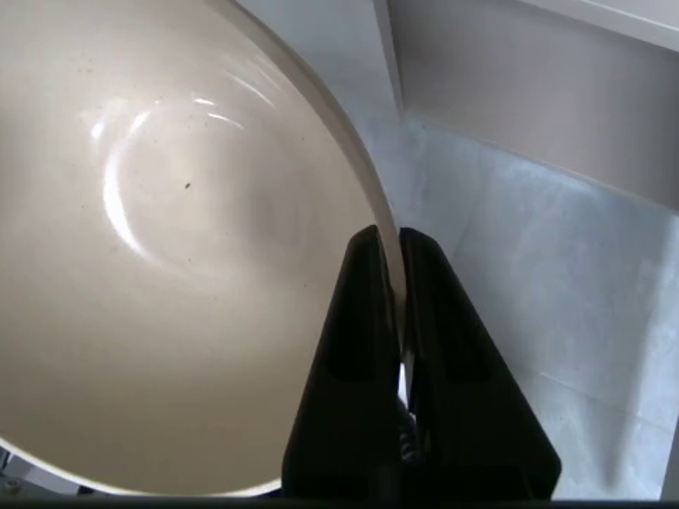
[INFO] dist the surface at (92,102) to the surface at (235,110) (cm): 4.8
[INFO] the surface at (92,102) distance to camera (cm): 15.6
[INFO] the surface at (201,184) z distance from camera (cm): 16.8
